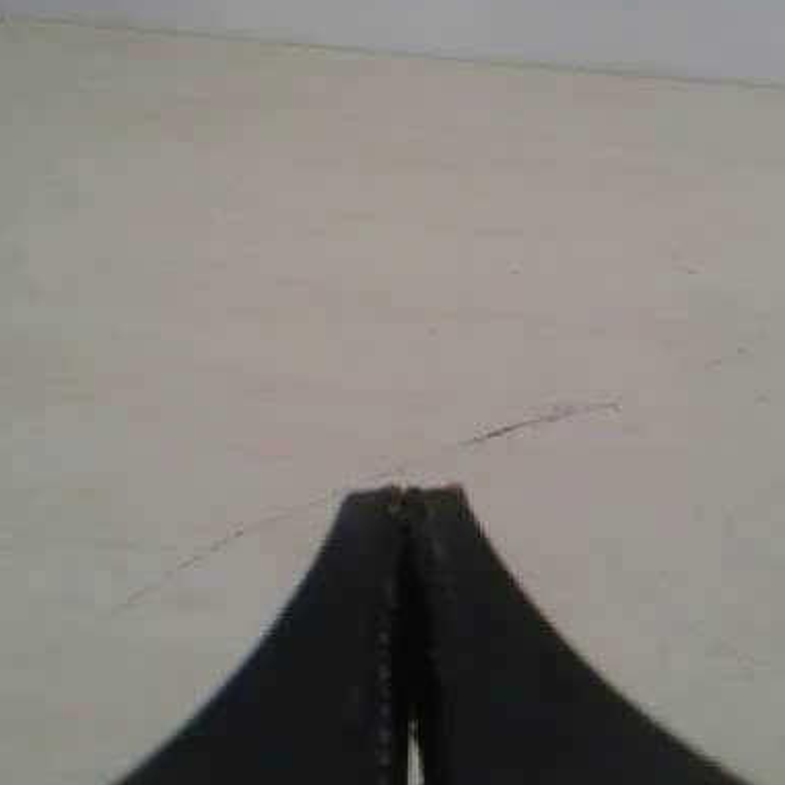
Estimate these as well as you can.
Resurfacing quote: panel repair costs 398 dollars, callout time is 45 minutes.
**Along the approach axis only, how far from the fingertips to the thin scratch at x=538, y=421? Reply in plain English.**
The forward distance from the fingertips along the approach axis to the thin scratch at x=538, y=421 is 247 millimetres.

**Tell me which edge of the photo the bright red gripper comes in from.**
The bottom edge, but the gripper is black.

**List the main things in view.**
Gripper jaws, beige surface, thin dark scratches

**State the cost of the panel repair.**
The panel repair costs 398 dollars.

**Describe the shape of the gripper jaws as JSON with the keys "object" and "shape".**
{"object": "gripper jaws", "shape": "curved, tapering to a narrow flat tip"}

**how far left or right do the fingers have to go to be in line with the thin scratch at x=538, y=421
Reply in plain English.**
To be in line with the thin scratch at x=538, y=421, the fingertips should slide 57 millimetres right.

